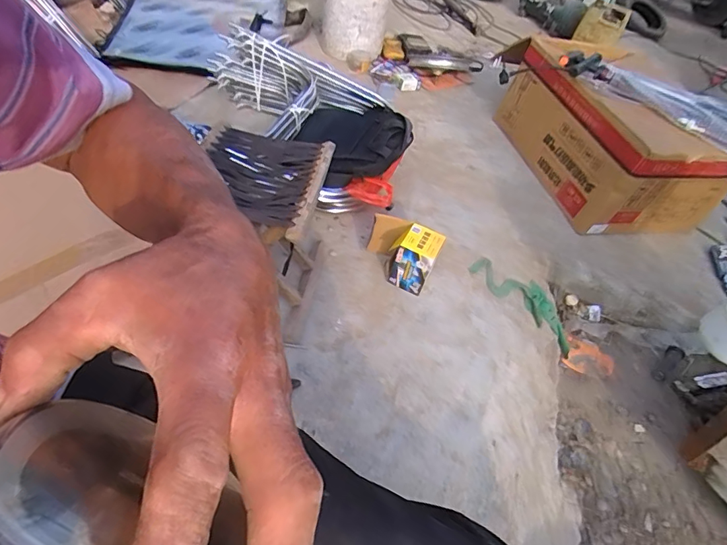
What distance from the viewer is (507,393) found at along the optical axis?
977mm

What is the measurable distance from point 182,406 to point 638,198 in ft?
5.285

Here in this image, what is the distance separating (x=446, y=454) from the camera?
2.701ft

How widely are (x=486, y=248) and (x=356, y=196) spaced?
0.397m

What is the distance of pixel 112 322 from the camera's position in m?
0.179

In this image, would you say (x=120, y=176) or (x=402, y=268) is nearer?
(x=120, y=176)

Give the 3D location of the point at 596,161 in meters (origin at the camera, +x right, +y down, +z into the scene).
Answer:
(0.722, -0.343, 1.441)

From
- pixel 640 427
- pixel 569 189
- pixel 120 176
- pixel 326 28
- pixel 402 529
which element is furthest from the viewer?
pixel 326 28

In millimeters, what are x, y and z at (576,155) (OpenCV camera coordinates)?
(685, -378, 1498)

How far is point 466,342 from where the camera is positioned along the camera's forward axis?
1032 millimetres

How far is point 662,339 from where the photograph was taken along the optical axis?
4.604 ft

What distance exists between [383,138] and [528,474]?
897 millimetres

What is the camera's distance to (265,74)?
5.119 ft

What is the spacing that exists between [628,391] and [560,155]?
76.0 cm

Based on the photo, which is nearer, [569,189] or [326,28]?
[569,189]

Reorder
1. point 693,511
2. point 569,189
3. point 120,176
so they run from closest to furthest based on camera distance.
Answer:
point 120,176, point 693,511, point 569,189

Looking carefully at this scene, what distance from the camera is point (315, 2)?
2.397m

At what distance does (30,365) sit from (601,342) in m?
1.494

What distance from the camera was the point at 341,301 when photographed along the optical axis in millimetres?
1084

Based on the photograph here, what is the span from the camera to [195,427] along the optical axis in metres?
0.149

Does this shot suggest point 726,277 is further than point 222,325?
Yes

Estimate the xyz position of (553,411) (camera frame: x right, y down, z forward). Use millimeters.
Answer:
(432, 316, 1057)

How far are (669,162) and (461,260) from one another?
0.729m
